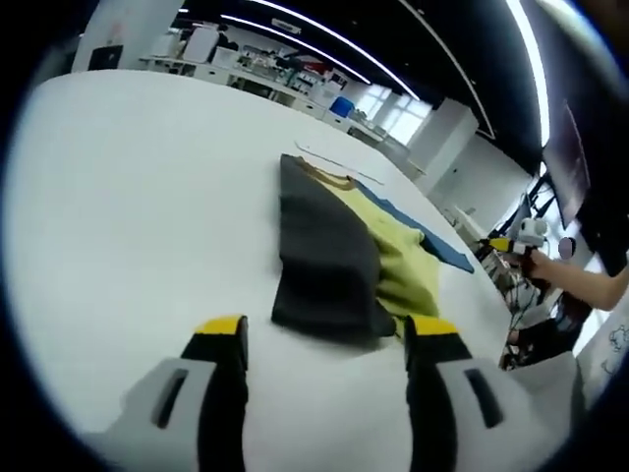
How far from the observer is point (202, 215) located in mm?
168

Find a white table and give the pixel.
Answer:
[128, 216]

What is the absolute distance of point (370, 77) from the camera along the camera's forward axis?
5312mm

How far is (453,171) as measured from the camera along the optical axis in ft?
14.783

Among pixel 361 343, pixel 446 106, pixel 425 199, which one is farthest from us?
pixel 446 106

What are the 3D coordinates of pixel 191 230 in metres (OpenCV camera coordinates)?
(-0.112, 0.000, 0.150)

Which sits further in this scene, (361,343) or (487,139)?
(487,139)

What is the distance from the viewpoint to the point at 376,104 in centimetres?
566.5

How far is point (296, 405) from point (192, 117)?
18.45 inches

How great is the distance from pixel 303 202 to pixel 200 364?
0.568 ft

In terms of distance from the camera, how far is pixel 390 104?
5.420 meters

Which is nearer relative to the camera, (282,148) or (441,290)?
(441,290)

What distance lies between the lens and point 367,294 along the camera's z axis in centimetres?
15.3

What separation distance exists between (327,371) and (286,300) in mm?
62

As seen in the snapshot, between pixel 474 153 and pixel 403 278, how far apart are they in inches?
229.01

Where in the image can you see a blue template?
(442, 246)

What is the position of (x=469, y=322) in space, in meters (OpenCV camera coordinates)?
(0.265, 0.167, 0.281)

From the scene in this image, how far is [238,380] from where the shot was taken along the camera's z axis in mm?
69

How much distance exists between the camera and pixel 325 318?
0.141m
